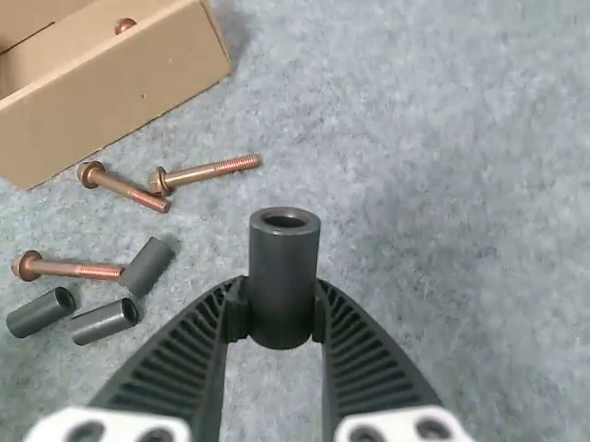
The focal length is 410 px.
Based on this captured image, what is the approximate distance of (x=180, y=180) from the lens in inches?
11.17

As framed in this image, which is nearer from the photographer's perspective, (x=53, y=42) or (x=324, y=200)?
(x=324, y=200)

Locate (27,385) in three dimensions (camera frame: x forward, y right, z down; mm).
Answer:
(249, -166, 99)

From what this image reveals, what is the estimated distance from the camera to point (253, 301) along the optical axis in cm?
12.3

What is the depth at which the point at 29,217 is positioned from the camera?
1.007 feet

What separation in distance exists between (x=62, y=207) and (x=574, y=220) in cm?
33.6

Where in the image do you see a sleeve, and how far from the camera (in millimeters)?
[283, 268], 115 millimeters

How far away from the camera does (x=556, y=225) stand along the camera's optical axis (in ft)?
0.767

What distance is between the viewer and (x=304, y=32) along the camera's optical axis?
1.099 feet

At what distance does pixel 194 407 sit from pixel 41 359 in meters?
0.227

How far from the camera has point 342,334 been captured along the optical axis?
105 millimetres

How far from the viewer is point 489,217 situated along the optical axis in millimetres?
243

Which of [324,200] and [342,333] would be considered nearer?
[342,333]

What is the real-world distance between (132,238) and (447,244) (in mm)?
203

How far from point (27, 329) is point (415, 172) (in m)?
0.258

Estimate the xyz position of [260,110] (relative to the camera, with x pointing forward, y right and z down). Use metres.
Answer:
(0.310, -0.032, -0.083)

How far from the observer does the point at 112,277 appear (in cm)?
26.5

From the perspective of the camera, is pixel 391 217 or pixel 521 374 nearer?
pixel 521 374
